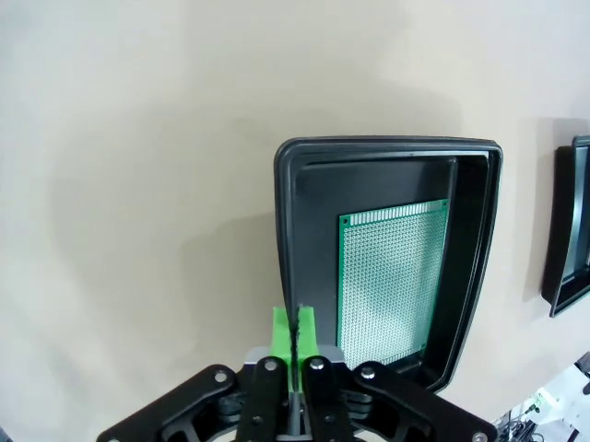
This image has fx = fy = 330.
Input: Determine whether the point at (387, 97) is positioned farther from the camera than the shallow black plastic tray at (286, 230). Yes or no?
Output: Yes
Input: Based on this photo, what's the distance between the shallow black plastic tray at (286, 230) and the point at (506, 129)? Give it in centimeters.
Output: About 22.1 centimeters
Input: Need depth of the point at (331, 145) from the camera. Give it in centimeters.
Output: About 11.4 centimeters
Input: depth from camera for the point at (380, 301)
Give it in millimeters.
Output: About 184 millimeters
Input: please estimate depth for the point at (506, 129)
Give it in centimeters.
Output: About 22.5 centimeters
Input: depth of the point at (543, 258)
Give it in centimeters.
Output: About 27.8 centimeters
